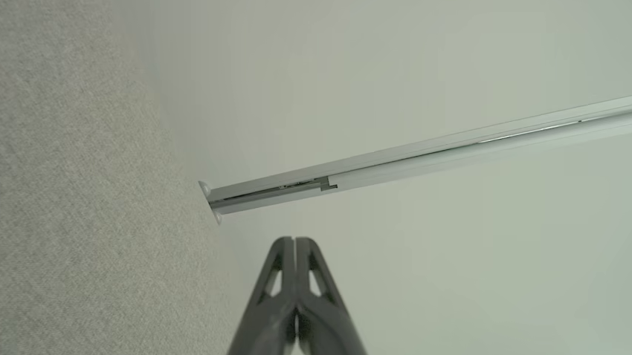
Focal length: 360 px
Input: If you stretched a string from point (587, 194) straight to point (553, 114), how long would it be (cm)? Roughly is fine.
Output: ~21 centimetres
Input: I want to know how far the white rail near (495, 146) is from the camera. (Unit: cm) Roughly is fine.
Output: ~72 centimetres
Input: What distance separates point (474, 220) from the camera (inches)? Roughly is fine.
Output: ~31 inches
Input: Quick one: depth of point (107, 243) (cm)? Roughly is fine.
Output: ~21 centimetres
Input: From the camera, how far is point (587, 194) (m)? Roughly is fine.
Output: ~0.77 metres
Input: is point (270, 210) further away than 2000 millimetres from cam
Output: No
